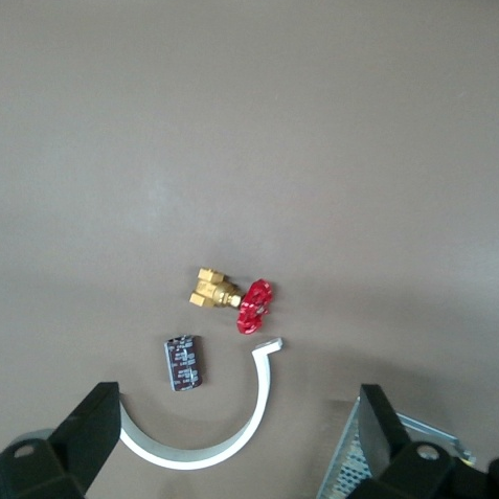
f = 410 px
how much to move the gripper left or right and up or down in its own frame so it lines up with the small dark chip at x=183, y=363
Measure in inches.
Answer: left: 2.6 in, down: 2.4 in
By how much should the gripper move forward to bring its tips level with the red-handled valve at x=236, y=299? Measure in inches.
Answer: approx. 8.2 in
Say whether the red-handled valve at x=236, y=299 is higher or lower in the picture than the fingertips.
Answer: higher
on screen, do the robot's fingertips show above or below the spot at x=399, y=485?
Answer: above
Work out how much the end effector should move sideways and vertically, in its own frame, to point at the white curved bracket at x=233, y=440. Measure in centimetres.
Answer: left: 2.0 cm, down: 13.7 cm
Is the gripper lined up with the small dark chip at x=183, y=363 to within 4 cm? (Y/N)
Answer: N
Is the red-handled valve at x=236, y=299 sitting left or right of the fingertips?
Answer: left
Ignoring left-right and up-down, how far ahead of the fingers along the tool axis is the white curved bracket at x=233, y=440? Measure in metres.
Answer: approx. 0.210 m
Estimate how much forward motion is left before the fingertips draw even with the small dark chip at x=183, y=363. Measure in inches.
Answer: approx. 8.2 in
